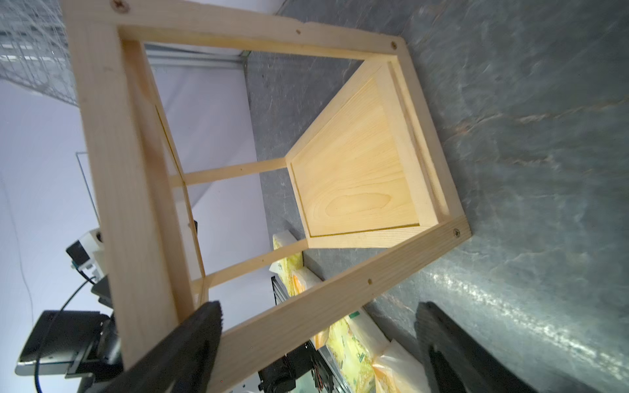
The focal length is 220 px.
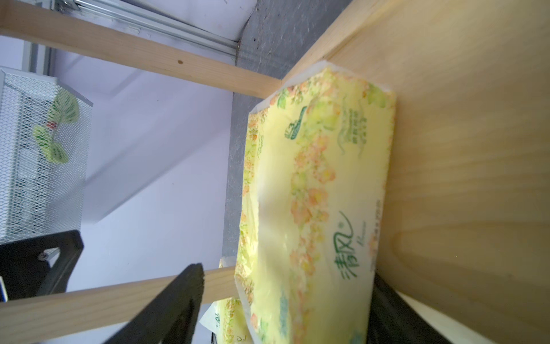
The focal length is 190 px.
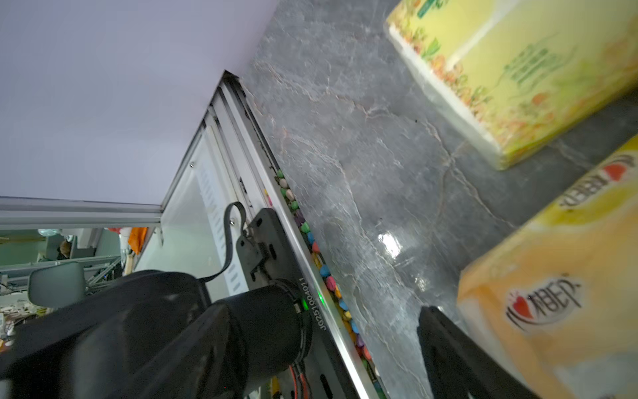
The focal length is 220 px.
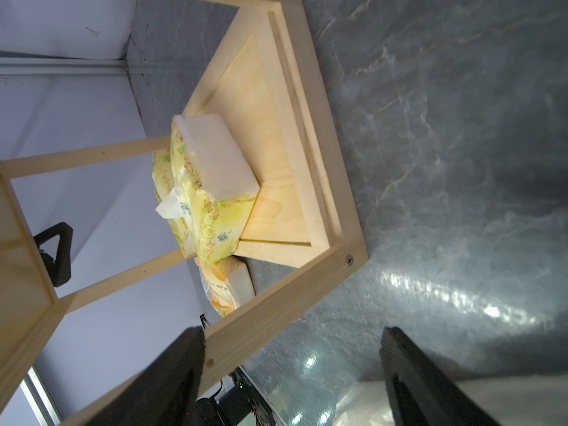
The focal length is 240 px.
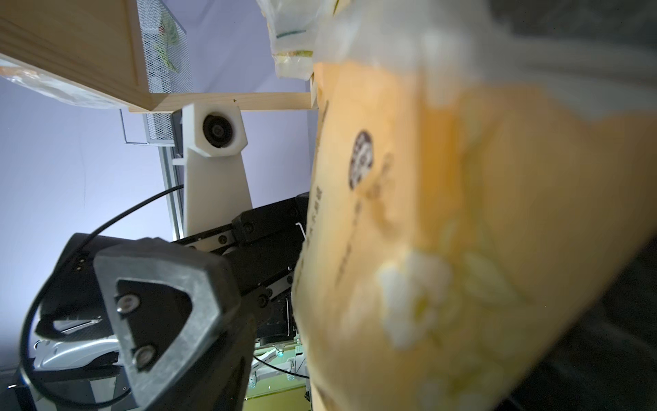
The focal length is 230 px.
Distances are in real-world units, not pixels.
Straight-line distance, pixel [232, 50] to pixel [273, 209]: 61 centimetres.
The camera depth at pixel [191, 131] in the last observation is 14 centimetres.
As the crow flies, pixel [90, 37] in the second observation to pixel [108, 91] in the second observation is 42 centimetres.
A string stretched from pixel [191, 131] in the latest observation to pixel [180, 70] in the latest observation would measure 54 centimetres.
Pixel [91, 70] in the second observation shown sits 42 centimetres from the camera.
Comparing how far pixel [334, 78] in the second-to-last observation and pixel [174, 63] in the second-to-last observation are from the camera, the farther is pixel [174, 63] in the second-to-last observation.
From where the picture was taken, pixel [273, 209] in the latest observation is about 18 centimetres away.
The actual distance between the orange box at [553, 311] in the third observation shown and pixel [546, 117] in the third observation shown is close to 7 centimetres.
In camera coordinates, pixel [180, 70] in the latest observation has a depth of 54 centimetres.
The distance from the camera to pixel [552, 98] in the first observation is 13 centimetres.
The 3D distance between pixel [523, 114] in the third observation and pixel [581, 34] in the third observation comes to 3 centimetres.
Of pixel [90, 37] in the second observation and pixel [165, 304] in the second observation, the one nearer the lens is pixel [165, 304] in the second observation.
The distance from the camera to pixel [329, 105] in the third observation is 20 centimetres.
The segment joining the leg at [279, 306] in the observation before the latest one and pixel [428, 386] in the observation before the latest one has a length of 8 centimetres.
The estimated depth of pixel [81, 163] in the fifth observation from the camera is 60 centimetres.
